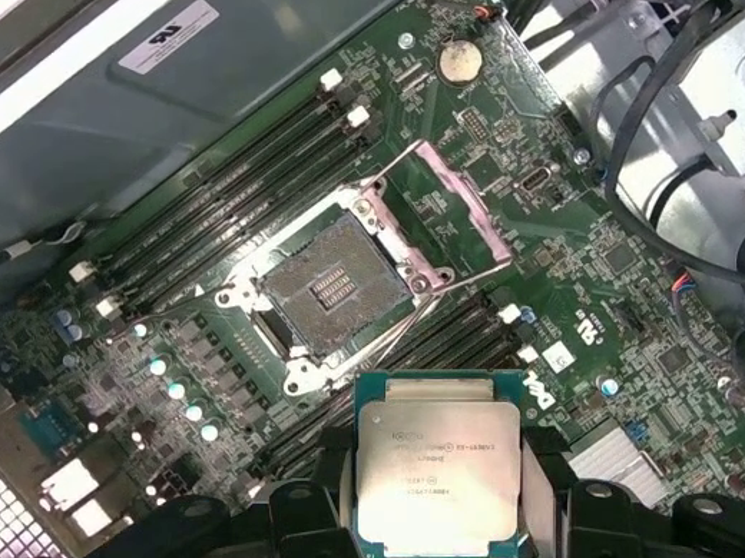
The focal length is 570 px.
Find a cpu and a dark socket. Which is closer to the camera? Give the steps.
Cpu: at (439, 482), depth ≈ 14.4 cm
Dark socket: at (333, 296), depth ≈ 27.9 cm
Compare the depths: 14.4 < 27.9
Answer: cpu
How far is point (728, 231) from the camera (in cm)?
29.3
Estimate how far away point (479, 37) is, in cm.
27.2
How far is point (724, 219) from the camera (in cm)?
29.3
